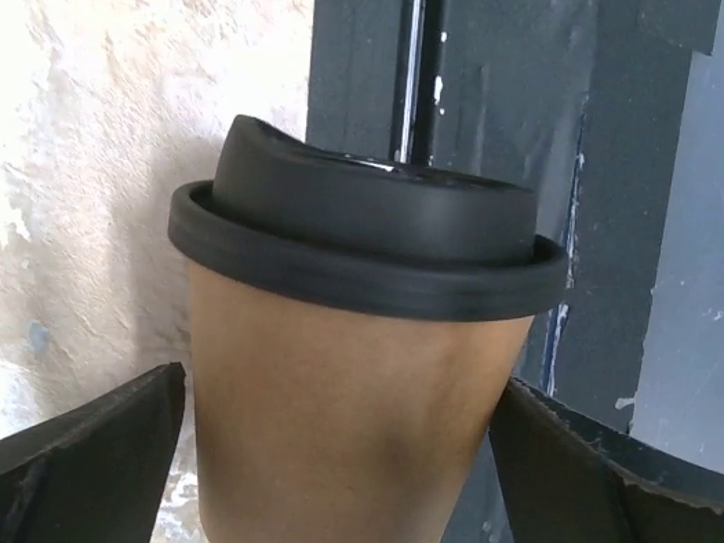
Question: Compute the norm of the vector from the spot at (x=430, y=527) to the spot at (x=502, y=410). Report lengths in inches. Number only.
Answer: 1.3

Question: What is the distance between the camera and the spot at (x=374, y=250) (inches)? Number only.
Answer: 3.6

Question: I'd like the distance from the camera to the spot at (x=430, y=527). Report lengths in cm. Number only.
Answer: 12.4

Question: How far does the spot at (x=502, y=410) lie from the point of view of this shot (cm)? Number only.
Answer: 12.8

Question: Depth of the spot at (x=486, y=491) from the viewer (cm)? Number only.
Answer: 20.7

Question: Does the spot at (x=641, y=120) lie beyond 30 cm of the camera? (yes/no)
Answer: no

